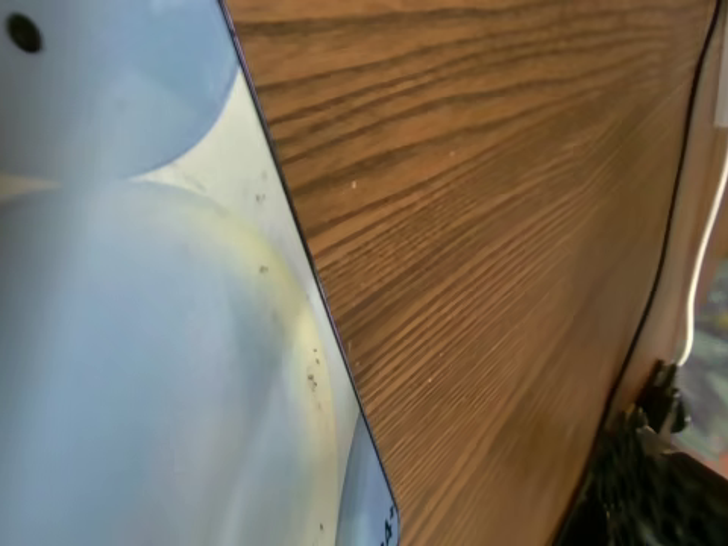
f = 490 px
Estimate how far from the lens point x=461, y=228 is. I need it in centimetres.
15.4 centimetres
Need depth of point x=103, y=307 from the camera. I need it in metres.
0.069 metres
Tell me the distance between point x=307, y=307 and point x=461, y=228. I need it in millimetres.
69 millimetres
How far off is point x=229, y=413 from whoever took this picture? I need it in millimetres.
89 millimetres
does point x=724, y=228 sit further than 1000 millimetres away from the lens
No
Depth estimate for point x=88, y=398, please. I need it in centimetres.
6.9 centimetres
